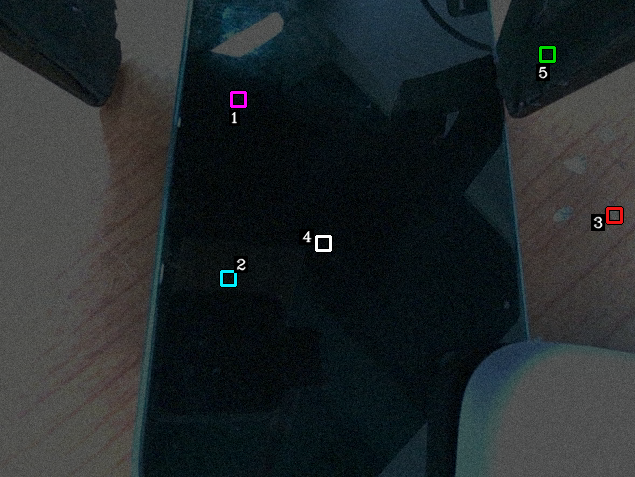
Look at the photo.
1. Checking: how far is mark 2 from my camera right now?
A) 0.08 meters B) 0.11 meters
A
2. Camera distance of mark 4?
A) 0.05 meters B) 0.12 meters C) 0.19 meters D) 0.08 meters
D
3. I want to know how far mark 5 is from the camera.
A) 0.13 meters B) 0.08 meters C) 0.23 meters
B
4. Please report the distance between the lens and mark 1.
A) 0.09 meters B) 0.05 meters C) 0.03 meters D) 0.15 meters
A
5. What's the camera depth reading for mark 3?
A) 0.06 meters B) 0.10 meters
B
